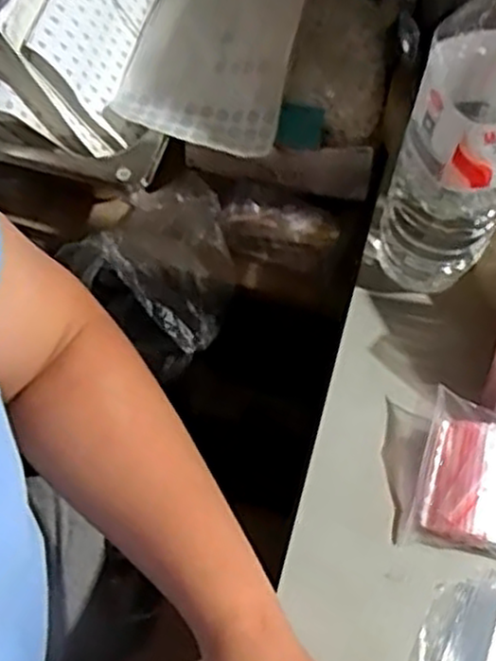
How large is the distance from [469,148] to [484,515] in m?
0.197

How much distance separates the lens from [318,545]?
1.365ft

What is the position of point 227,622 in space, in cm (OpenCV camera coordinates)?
(-1.0, 13.8, 34.2)

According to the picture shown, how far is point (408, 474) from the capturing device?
1.432 feet

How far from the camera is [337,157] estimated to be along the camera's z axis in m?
0.575

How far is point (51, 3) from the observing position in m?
0.549

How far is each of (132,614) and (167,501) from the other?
0.756ft

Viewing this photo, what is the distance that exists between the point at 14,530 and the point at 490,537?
0.835 feet

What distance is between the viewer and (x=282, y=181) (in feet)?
1.970

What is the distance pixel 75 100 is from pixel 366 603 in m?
0.395

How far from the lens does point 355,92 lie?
21.96 inches

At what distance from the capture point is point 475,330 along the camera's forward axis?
0.488 meters

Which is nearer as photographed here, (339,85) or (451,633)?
(451,633)

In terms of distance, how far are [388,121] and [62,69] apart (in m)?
0.234

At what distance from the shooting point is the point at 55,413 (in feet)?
1.301

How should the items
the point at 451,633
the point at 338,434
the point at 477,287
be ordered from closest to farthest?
the point at 451,633 < the point at 338,434 < the point at 477,287

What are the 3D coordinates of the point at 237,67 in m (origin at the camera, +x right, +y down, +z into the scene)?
(-0.007, -0.192, 0.576)

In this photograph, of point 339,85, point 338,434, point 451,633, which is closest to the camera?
point 451,633

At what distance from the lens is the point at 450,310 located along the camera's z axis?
1.634 feet

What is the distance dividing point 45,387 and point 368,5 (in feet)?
1.283

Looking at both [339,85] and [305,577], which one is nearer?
[305,577]

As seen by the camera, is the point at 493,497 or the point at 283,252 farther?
the point at 283,252

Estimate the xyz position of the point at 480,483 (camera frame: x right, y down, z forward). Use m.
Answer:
(0.130, 0.086, 0.406)
